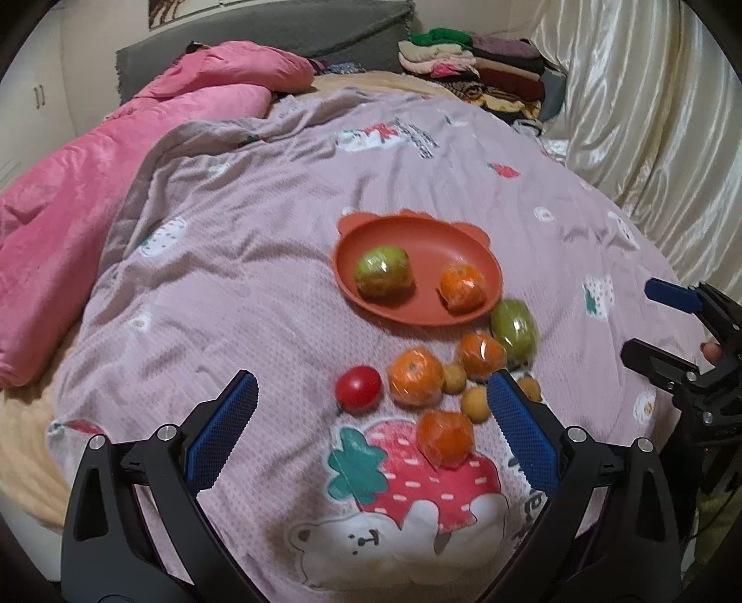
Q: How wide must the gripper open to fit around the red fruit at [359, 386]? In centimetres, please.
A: Looks like 3.2 cm.
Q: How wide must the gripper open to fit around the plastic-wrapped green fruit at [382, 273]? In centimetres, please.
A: Looks like 4.8 cm.
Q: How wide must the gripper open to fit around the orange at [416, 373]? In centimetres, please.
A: Looks like 3.7 cm.
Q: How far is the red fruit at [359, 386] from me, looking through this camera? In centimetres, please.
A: Around 18.0 cm.
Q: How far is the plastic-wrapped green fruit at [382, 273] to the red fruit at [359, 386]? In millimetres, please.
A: Straight line: 92 mm.
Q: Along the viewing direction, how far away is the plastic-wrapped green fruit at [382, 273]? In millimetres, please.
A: Approximately 228 mm.
